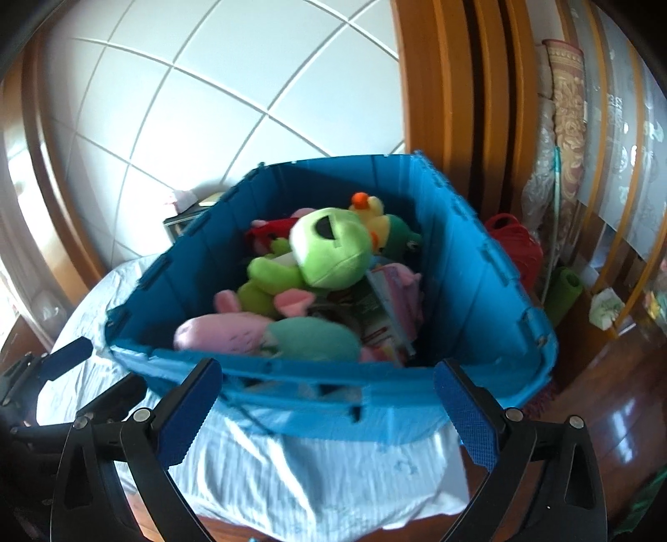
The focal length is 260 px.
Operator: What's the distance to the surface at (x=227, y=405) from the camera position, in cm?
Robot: about 24.1cm
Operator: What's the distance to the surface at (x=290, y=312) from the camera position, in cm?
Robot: about 27.8cm
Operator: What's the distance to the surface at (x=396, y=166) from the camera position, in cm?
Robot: about 56.4cm
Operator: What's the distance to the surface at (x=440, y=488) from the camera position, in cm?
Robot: about 26.9cm
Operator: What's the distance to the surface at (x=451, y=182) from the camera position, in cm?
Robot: about 69.4cm
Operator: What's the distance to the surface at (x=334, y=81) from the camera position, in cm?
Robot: about 62.3cm
